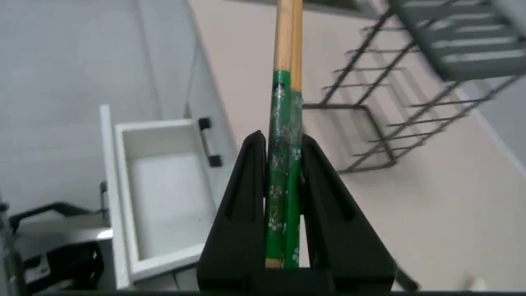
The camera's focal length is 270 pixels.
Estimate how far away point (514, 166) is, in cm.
45.9
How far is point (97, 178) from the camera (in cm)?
106.2
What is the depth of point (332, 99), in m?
0.39
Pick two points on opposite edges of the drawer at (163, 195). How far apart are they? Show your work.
True span: about 32.2 cm
Opposite edges: (156, 121), (171, 269)
Span in the image = sqrt((171 - 156)^2 + (269 - 121)^2) = 149 px
